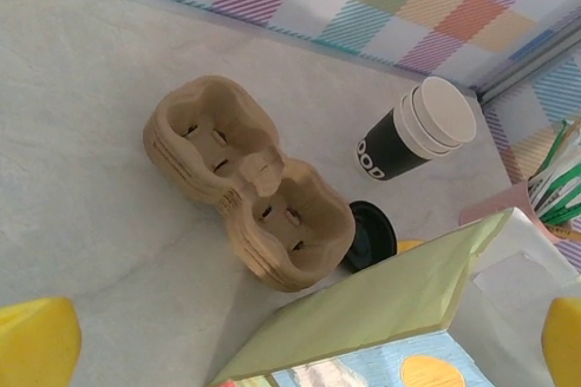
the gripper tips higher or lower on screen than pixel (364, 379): higher
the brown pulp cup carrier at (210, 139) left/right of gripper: left
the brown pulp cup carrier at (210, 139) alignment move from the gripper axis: 9.5cm to the left; 12.1cm down
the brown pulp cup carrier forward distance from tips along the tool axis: 34.7cm
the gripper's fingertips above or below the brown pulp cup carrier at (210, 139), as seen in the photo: below
